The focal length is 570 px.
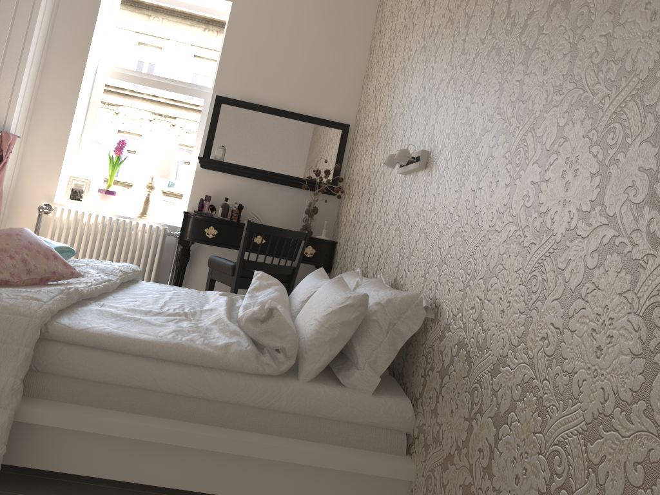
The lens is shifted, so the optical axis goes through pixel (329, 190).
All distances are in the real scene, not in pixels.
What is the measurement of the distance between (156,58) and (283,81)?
42.3 inches

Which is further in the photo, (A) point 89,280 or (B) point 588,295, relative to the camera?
(A) point 89,280

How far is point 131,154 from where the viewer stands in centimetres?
452

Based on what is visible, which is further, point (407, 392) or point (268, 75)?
point (268, 75)

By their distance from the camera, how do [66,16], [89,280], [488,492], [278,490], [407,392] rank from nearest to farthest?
[488,492], [278,490], [407,392], [89,280], [66,16]

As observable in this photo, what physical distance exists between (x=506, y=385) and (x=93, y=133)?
407cm

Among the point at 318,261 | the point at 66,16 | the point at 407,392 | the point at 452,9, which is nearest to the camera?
the point at 407,392

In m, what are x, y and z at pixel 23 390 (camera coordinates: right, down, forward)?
(-0.85, 0.55, 1.57)

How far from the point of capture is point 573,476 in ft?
3.05

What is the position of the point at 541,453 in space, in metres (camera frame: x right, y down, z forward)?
(0.38, 0.48, 1.03)

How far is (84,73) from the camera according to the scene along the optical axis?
4265 millimetres

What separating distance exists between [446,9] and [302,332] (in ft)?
4.74

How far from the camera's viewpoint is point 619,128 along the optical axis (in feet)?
3.29

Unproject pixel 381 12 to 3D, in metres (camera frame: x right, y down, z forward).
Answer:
(0.39, -1.33, 4.27)

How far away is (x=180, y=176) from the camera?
15.0 feet

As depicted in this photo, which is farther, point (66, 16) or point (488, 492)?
point (66, 16)

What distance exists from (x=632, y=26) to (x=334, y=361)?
133 centimetres

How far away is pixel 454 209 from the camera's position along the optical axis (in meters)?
1.76

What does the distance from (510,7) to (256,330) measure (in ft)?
3.96

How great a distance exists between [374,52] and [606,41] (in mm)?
3227

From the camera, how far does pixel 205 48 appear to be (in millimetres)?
4661

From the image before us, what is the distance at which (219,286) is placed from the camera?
4.31m

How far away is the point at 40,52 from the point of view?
4114 mm
